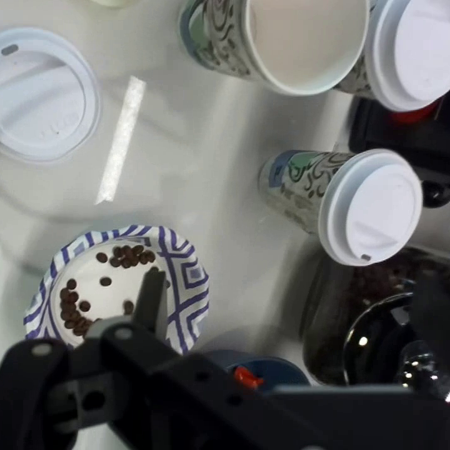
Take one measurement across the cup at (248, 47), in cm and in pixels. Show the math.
True size: about 12.9 cm
Edges: (184, 47), (362, 47)
Size in the image = 362 - 184 = 178 px
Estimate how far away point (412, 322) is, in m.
0.16
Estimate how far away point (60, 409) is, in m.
0.10
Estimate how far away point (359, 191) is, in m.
0.33
